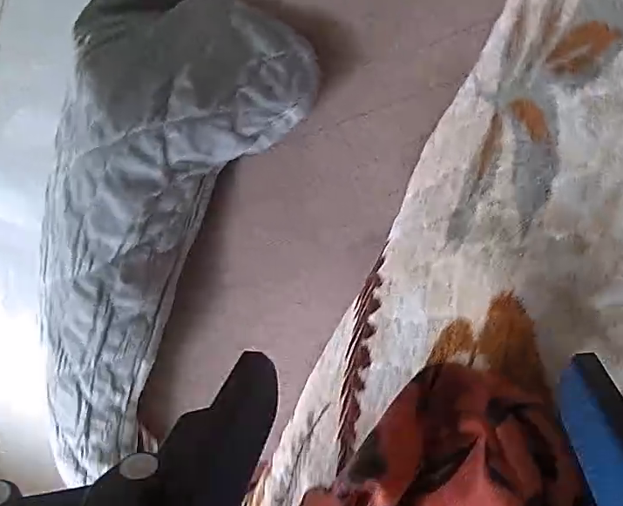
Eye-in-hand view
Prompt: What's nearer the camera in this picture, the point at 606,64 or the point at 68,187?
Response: The point at 606,64.

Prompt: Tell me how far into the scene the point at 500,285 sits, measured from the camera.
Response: Approximately 22.6 cm.

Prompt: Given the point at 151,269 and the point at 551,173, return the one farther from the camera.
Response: The point at 151,269.

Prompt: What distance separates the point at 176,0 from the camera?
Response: Approximately 50.8 cm.

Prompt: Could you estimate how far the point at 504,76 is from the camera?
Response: Approximately 28.7 cm.

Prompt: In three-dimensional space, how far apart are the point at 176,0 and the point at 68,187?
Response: Approximately 23.5 cm.

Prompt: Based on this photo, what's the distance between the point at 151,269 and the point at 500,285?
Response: Approximately 28.8 cm.

